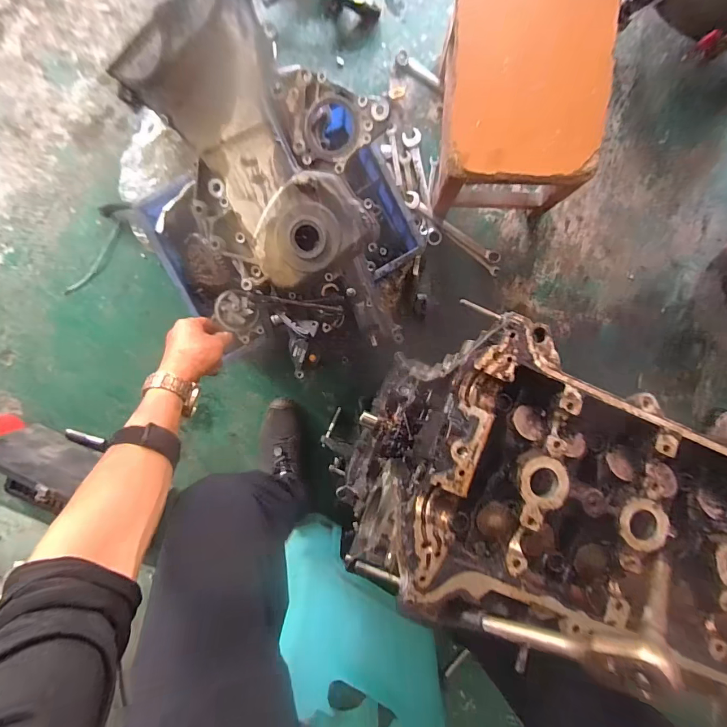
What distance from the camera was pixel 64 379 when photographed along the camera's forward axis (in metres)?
0.839

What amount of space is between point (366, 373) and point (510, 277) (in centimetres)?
36.0

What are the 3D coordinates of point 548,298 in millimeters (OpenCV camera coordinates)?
(387, -136, 833)

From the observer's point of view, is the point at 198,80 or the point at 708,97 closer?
the point at 198,80

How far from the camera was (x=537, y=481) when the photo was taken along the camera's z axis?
0.341 metres

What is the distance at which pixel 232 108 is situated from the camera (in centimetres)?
57.5

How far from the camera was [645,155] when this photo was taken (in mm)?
797

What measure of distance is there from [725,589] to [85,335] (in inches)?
40.29

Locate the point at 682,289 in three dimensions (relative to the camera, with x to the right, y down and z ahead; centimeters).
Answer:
(64.8, -15.0, 81.1)

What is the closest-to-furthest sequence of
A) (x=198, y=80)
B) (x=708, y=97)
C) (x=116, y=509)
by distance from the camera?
(x=116, y=509)
(x=198, y=80)
(x=708, y=97)

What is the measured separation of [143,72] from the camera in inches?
21.83

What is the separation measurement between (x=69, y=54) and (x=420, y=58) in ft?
2.244

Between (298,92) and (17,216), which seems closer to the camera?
(298,92)

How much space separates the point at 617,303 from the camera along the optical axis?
82.3 cm

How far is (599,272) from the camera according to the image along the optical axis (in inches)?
32.57

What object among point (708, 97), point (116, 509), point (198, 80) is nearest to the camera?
point (116, 509)

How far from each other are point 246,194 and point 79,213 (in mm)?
453

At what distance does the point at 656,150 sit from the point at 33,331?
52.19 inches

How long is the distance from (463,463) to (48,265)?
0.927 metres

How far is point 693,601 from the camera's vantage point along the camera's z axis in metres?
0.327

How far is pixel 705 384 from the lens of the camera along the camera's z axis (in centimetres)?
84.2

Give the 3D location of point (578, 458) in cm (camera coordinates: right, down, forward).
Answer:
(17.9, 7.9, 33.2)

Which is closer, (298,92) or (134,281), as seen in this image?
(298,92)
